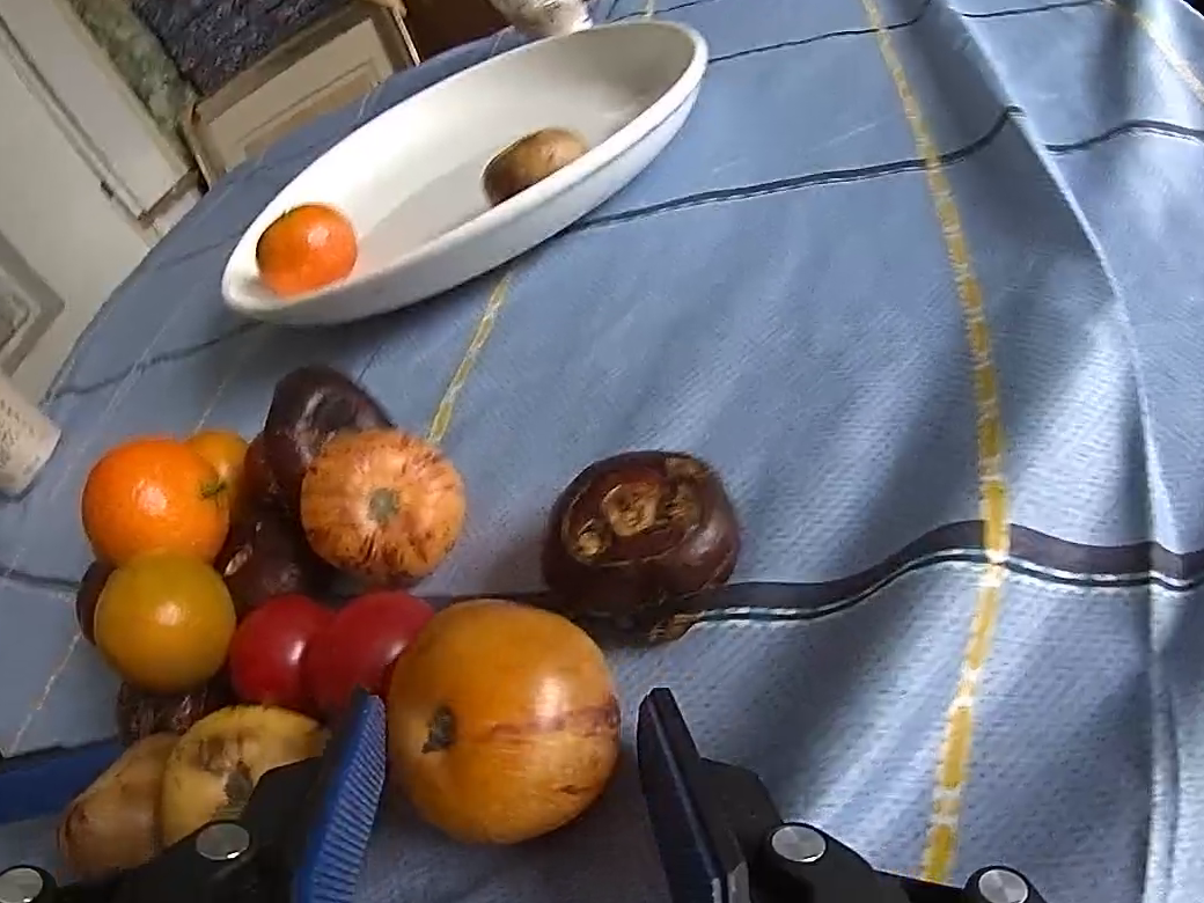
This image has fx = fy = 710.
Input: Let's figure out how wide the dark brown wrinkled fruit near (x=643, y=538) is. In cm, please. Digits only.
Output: 4
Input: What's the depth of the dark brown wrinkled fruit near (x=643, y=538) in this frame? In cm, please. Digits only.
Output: 14
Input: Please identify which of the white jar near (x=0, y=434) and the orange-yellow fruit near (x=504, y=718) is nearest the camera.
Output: orange-yellow fruit
